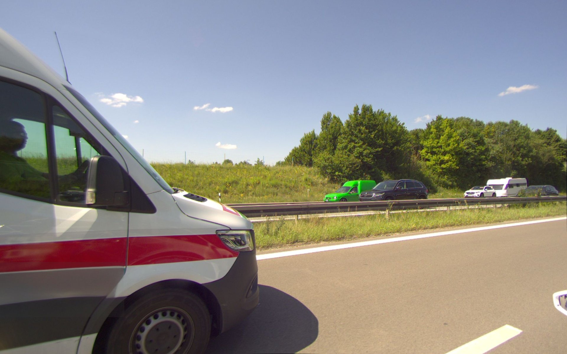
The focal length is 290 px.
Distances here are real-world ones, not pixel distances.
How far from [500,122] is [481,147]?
10.9 meters

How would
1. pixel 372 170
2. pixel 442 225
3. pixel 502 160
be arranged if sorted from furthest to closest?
1. pixel 502 160
2. pixel 372 170
3. pixel 442 225

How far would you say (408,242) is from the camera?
689cm

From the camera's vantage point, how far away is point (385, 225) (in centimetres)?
866

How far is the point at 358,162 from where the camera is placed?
40.7m

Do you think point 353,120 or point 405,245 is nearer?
point 405,245

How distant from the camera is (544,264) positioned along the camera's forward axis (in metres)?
5.21

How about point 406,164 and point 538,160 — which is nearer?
point 406,164

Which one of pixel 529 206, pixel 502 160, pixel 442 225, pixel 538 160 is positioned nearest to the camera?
pixel 442 225

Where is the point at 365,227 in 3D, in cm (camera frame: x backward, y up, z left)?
(-823, -133, -226)

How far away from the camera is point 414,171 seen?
48.7m

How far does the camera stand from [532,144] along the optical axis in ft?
218

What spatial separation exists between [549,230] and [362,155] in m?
32.1

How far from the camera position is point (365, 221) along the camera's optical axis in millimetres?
8877

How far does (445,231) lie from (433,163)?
4751cm

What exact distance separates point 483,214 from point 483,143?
174 feet

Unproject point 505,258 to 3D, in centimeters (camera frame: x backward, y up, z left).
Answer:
(-558, -146, -421)

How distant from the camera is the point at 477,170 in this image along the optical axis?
5531 cm

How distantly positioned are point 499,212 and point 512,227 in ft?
12.3

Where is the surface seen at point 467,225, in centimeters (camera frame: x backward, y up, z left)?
(-966, -149, -605)

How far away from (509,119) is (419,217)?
6944 centimetres

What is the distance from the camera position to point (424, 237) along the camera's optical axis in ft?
25.4
